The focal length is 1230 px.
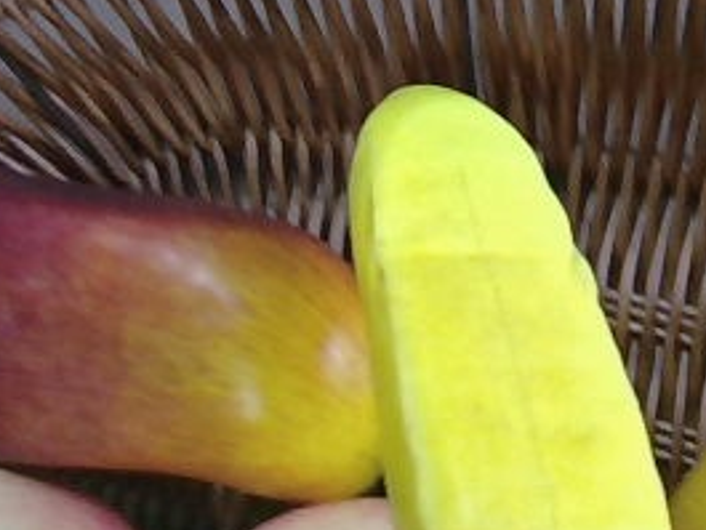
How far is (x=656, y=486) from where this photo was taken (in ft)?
0.418

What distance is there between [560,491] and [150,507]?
7.32 inches

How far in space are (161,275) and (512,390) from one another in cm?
12.2

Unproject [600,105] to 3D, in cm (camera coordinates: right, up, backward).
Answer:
(5.2, 3.3, -25.4)

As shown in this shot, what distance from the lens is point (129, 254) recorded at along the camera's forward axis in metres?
0.241

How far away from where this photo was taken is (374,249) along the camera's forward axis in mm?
150

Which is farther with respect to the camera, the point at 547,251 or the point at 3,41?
the point at 3,41

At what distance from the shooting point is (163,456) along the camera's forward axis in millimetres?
244

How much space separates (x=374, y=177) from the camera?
158 millimetres

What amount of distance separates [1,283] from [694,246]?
0.462ft

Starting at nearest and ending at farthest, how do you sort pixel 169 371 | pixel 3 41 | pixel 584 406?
1. pixel 584 406
2. pixel 169 371
3. pixel 3 41

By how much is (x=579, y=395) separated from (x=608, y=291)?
137 millimetres

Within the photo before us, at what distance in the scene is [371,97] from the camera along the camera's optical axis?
27.1 centimetres

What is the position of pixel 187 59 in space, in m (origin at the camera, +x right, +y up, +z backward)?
(-0.037, 0.046, -0.278)

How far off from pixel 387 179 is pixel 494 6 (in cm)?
10.1

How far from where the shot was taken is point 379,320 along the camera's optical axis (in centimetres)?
14.4

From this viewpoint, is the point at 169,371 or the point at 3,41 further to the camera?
the point at 3,41

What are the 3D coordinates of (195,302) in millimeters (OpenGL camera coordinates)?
(-29, -7, -238)

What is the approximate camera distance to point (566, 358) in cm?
13.3

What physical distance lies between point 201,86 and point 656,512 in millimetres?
184

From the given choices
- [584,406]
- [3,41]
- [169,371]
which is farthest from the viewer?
[3,41]

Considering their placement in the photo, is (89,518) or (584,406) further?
(89,518)

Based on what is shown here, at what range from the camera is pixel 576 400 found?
0.130 metres
